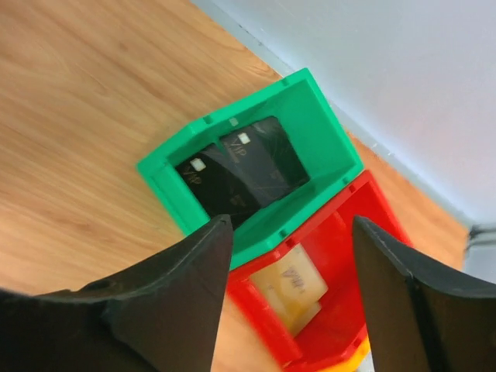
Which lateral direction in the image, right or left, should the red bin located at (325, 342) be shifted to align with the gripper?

Left.

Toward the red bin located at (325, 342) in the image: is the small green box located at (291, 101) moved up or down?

Down.

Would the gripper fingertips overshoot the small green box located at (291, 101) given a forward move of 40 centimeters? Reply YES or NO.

YES.

